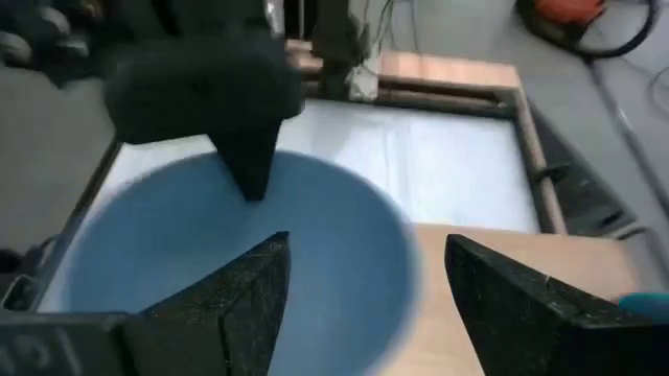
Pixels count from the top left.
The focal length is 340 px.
estimated depth of pixel x=569, y=61 = 246.5 cm
straight-line distance pixel x=591, y=64 to pixel x=231, y=172 = 311.7 cm
depth reading for pixel x=418, y=329 = 32.5 cm
3D distance between pixel x=569, y=61 and pixel x=418, y=329 = 290.0 cm
